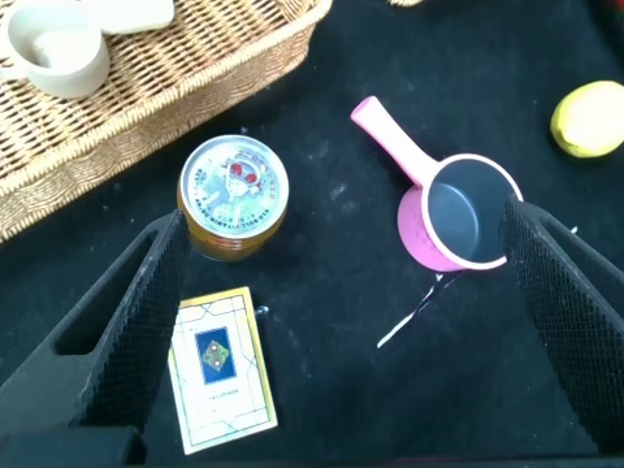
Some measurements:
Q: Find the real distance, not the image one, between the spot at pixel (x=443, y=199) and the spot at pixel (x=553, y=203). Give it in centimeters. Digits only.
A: 12.2
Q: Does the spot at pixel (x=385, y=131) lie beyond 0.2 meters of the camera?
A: Yep.
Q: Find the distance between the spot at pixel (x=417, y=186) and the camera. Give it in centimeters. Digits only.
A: 31.1
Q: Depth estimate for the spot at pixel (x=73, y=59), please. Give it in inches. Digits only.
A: 11.2
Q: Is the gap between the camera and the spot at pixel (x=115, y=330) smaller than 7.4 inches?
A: Yep.
